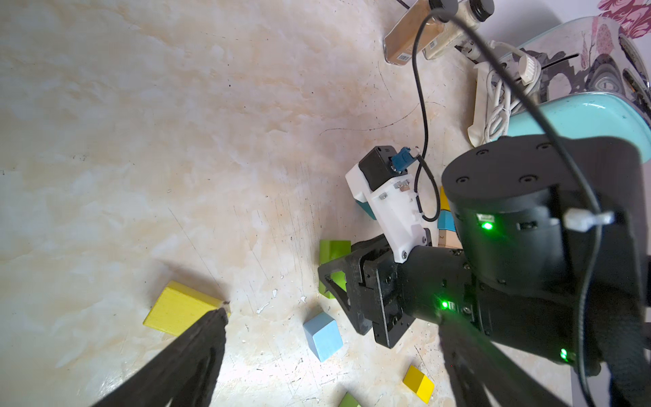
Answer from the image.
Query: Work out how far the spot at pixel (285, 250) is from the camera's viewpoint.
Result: 265mm
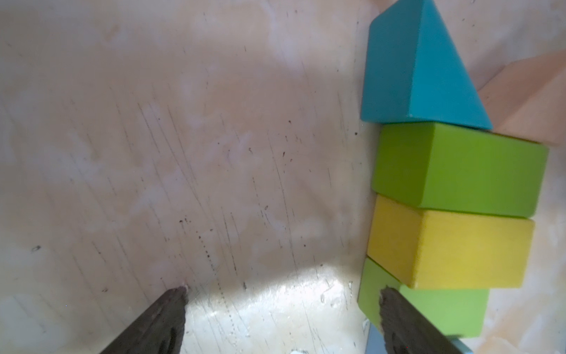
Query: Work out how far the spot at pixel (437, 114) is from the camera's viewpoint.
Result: 84mm
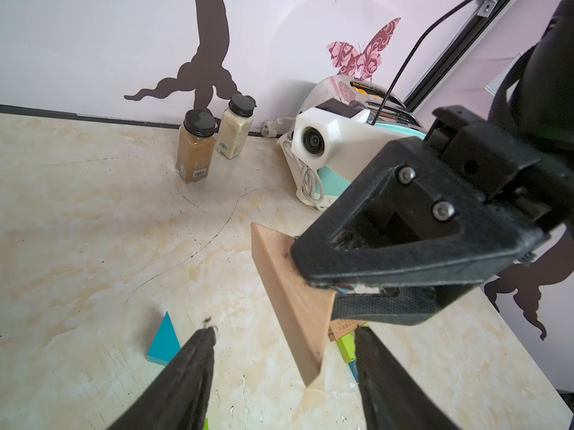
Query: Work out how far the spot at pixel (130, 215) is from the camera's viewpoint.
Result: 322mm
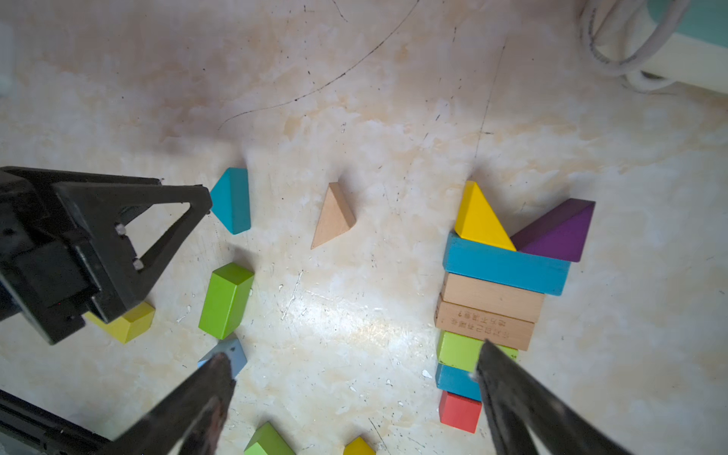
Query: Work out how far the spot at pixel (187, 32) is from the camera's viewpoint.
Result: 250mm
